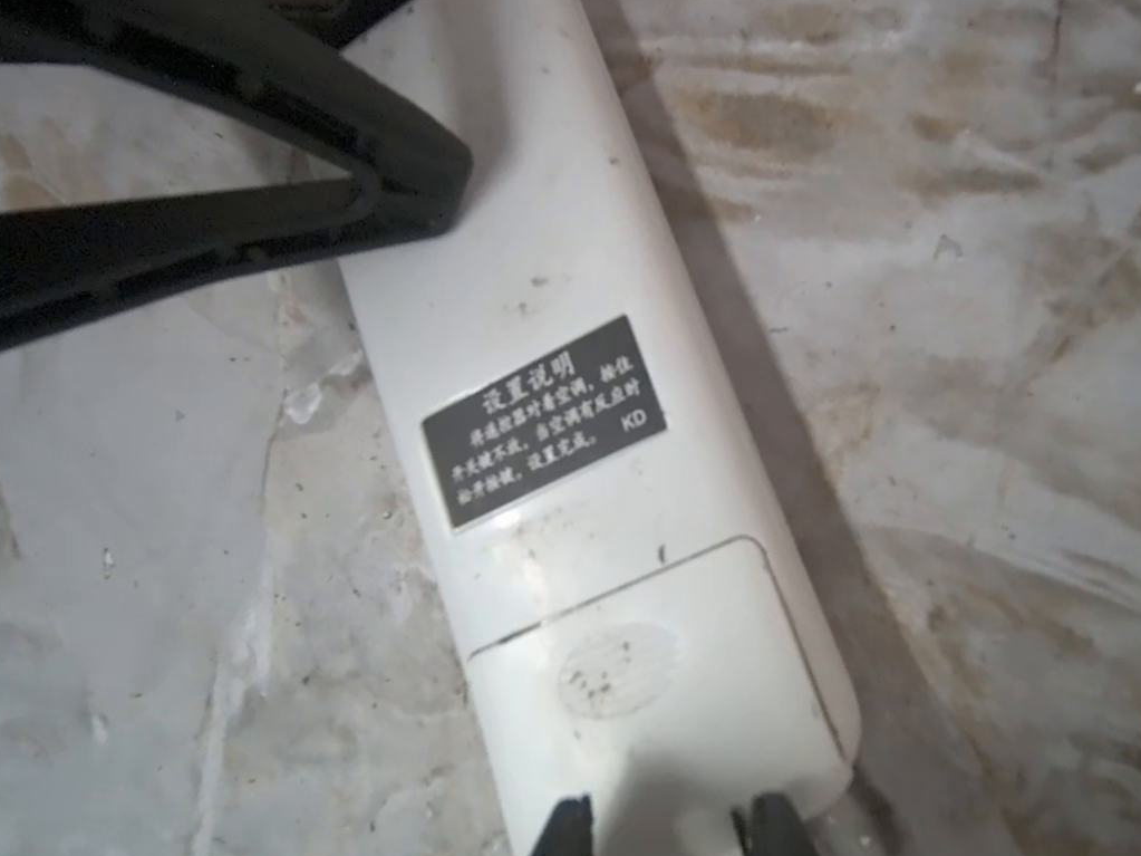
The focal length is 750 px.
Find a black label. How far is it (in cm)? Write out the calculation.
Pixel: (544, 424)
Edge pixels: (434, 473), (648, 369)
Size in pixels = √((648 - 434)² + (473 - 369)²) = 238 px
Real size ≈ 3.7 cm
Distance = focal length · real size / size in pixels = 750 · 3.7 / 238 = 11.7 cm
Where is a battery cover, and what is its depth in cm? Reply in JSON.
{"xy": [661, 673], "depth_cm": 10.3}
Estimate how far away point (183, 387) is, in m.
0.153
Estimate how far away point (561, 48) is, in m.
0.118
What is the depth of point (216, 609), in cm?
14.8
